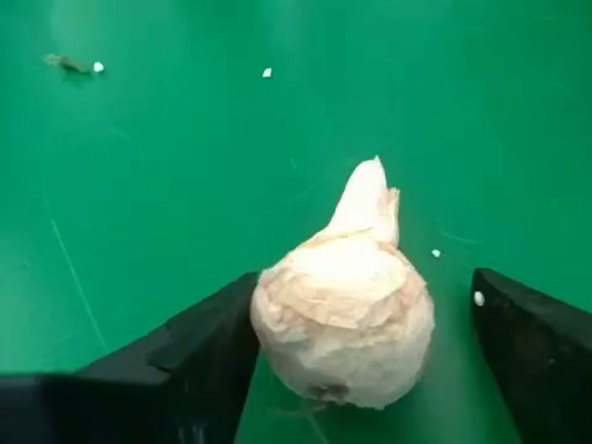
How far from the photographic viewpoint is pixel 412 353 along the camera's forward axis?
87 millimetres

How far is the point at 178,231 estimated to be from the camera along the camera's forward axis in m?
0.142

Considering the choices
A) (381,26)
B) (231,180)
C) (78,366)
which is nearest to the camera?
(78,366)

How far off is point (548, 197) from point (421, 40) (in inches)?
3.49

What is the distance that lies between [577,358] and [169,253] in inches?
4.63

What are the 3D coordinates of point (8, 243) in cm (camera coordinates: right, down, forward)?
(-10.4, 0.8, 15.2)

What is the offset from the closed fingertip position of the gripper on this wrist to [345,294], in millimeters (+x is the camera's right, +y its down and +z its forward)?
(-7, -2, -18)

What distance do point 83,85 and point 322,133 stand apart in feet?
0.374

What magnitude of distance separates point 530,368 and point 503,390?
1.4 centimetres

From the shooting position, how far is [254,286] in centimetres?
9.8

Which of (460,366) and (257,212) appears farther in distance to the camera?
(257,212)

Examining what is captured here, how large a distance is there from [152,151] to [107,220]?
0.105 feet

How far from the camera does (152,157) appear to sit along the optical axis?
159 millimetres

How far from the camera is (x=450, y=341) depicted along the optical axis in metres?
0.110

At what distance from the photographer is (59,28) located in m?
0.210

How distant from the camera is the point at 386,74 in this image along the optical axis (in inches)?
6.40

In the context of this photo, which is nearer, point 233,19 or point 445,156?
point 445,156

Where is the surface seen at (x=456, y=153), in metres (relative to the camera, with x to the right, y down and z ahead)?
(0.059, -0.025, 0.141)

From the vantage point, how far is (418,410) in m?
0.103

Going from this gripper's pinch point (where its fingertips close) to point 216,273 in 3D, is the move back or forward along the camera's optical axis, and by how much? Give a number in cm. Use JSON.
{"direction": "forward", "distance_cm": 2.4}

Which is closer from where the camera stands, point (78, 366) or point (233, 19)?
point (78, 366)

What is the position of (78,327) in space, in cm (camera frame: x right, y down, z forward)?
(-6.9, 3.4, 13.2)

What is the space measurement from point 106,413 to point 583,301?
122 mm

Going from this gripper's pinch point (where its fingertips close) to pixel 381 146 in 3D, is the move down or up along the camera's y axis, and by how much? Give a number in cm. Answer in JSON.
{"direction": "up", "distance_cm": 4.7}

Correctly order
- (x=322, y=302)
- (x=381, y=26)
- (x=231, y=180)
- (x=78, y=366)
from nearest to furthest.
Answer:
1. (x=322, y=302)
2. (x=78, y=366)
3. (x=231, y=180)
4. (x=381, y=26)

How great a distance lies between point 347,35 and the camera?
0.177m

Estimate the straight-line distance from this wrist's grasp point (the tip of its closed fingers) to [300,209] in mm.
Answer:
43
